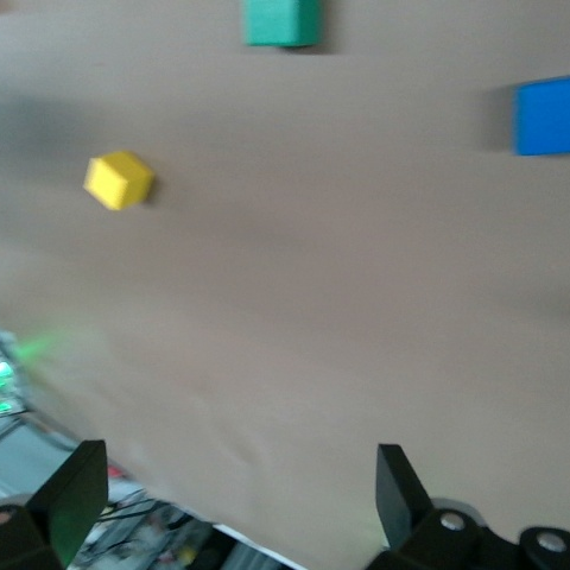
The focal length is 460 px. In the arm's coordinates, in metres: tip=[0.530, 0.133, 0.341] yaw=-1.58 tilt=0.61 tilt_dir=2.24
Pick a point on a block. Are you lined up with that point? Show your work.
Block: at (557, 112)
Going straight down, the gripper lands at: (435, 199)
Offset right in the picture ≈ 0.080 m
Offset up in the picture ≈ 0.088 m
Picture right, in the arm's axes = (cos(yaw), sin(yaw)) = (cos(-1.58), sin(-1.58)) = (-0.009, -1.000)
Picture up, in the arm's axes = (-sin(yaw), cos(yaw)) = (1.000, -0.009)
Move = offset right · picture right + offset up · picture up = 0.080 · (-0.009, -1.000) + 0.088 · (1.000, -0.009) = (0.087, -0.081) m
New position = tip + move = (0.530, 0.133) + (0.087, -0.081) = (0.617, 0.052) m
Distance to move = √(0.087² + (-0.081)²) = 0.119 m
Lined up (within 0.02 m)? 0.119 ≥ 0.02, so no
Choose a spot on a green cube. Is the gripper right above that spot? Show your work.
Green cube: at (272, 23)
Going straight down, the gripper lands at: (435, 199)
Offset right in the picture ≈ -0.142 m
Offset up in the picture ≈ 0.147 m
Picture right, in the arm's axes = (cos(yaw), sin(yaw)) = (cos(-1.58), sin(-1.58)) = (-0.009, -1.000)
Picture up, in the arm's axes = (-sin(yaw), cos(yaw)) = (1.000, -0.009)
Move = offset right · picture right + offset up · picture up = -0.142 · (-0.009, -1.000) + 0.147 · (1.000, -0.009) = (0.148, 0.141) m
New position = tip + move = (0.530, 0.133) + (0.148, 0.141) = (0.678, 0.274) m
Distance to move = √(0.148² + 0.141²) = 0.204 m
Lined up (within 0.02 m)? 0.204 ≥ 0.02, so no
